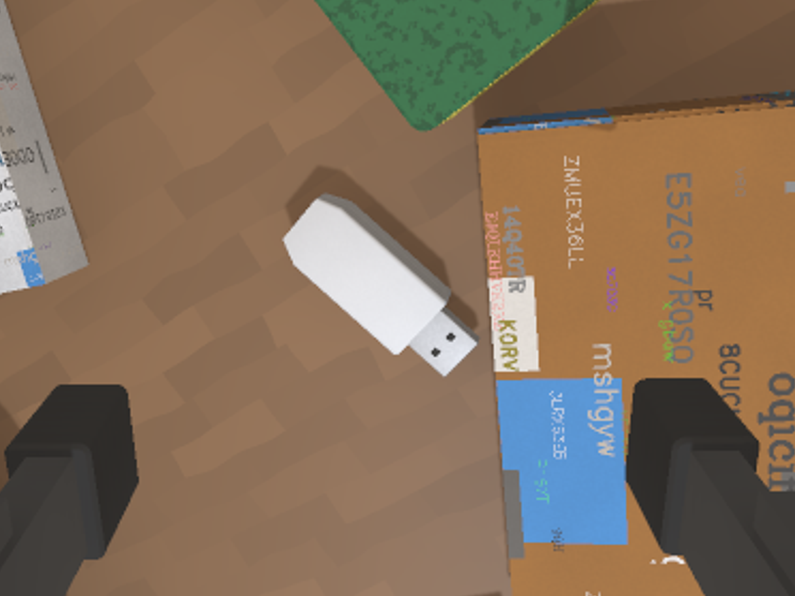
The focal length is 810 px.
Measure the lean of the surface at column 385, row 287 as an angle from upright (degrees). 90
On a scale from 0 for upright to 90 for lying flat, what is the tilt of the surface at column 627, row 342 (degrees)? 90
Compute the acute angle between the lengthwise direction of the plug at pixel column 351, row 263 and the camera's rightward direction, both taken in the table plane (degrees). 41
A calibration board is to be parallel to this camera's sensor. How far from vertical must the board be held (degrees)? 70
